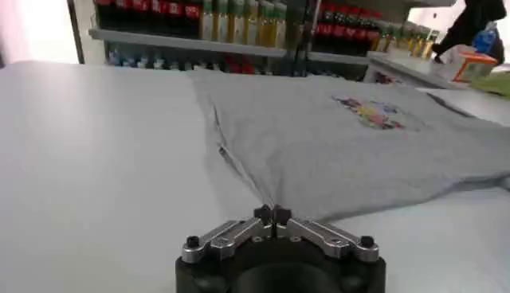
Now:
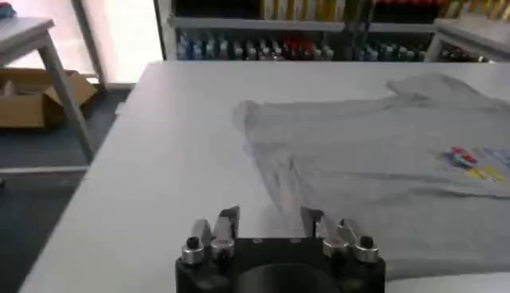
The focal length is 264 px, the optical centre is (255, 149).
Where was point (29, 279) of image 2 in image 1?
out of view
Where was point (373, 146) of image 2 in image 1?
[305, 170]
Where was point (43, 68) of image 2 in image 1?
out of view
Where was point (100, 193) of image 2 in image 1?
out of view
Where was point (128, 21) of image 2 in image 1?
[49, 34]
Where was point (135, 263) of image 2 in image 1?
out of view
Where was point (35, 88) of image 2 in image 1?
out of view
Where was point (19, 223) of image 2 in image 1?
out of view
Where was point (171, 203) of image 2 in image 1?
out of view
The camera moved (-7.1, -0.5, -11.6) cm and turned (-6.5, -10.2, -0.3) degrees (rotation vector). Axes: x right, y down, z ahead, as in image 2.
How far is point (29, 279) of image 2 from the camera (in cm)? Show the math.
Same point in image 1: out of view, so can't triangulate
Estimated depth ≈ 22.4 cm
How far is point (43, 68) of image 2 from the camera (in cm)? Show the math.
Same point in image 1: out of view, so can't triangulate
Estimated depth ≈ 191.0 cm
